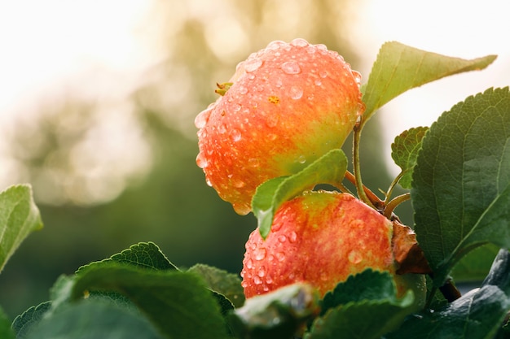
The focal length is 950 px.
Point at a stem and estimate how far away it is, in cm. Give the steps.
Position in the image: (357, 164)
Endpoints: (359, 117), (363, 202)
Span in pixels = √((363 − 359)² + (202 − 117)²) = 85 px
True span ≈ 3.7 cm
Distance = focal length × true span ÷ span in pixels = 950 × 3.7 ÷ 85 = 41.4 cm
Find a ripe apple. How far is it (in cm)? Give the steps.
Position in the image: (323, 246)
Endpoints: (246, 249), (391, 243)
Span in pixels = √((391 − 246)² + (249 − 243)²) = 145 px
True span ≈ 6.0 cm
Distance = focal length × true span ÷ span in pixels = 950 × 6.0 ÷ 145 = 39.3 cm
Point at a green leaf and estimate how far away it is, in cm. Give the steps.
Position in the image: (410, 72)
Endpoints: (362, 89), (494, 56)
Span in pixels = √((494 − 362)² + (89 − 56)²) = 136 px
True span ≈ 6.0 cm
Distance = focal length × true span ÷ span in pixels = 950 × 6.0 ÷ 136 = 41.9 cm
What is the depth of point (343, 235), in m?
0.389
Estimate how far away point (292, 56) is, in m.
0.425
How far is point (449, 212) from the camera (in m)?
0.385
